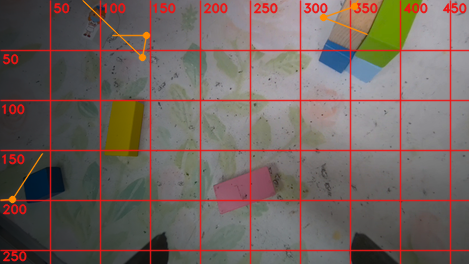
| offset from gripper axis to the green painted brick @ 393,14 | Right 5 in and up 4 in |
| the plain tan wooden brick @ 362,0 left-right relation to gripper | Right |
